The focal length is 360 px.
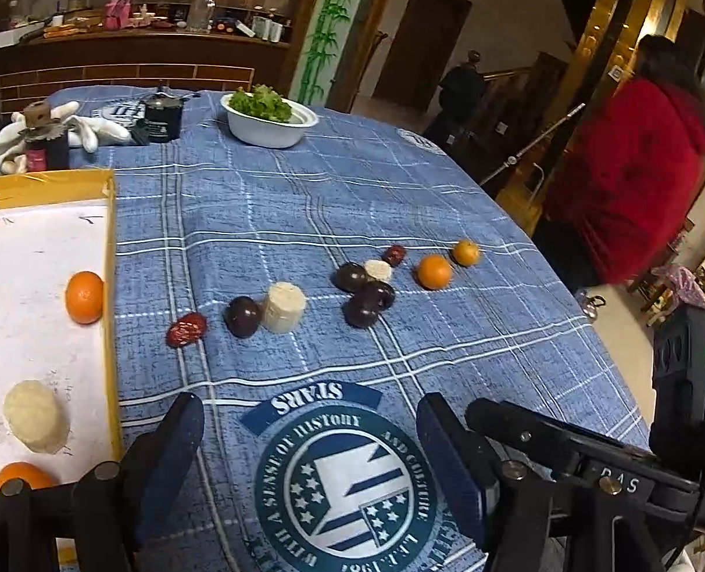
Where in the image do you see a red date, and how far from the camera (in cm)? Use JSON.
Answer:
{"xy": [186, 330], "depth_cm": 21.5}

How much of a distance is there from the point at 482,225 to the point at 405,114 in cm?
437.9

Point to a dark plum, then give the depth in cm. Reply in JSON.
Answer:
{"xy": [243, 316], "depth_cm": 23.3}

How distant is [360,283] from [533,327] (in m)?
0.233

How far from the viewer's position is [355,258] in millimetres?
361

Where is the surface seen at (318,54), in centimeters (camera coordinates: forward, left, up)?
(120.4, 10.6, 92.1)

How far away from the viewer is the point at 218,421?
188 mm

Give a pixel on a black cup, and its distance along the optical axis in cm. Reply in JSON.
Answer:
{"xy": [162, 114], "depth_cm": 38.7}

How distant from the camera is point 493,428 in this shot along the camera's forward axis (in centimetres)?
16.4

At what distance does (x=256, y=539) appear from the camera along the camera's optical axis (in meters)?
0.146

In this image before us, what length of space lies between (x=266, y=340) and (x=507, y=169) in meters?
2.436

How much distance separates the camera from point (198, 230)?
303 mm

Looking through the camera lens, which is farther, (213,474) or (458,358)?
(458,358)

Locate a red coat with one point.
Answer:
[633, 172]

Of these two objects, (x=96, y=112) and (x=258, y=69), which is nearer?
(x=96, y=112)

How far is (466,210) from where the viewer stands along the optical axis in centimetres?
55.8

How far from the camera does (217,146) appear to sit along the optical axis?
17.17 inches

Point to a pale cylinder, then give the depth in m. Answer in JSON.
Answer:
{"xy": [284, 306], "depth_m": 0.239}

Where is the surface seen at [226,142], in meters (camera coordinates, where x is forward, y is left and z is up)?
(0.461, 0.174, 0.208)

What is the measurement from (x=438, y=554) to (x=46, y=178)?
437 millimetres

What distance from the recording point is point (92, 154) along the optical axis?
0.332m

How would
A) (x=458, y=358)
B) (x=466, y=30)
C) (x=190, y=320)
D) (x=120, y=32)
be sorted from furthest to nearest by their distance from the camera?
(x=466, y=30) → (x=120, y=32) → (x=458, y=358) → (x=190, y=320)
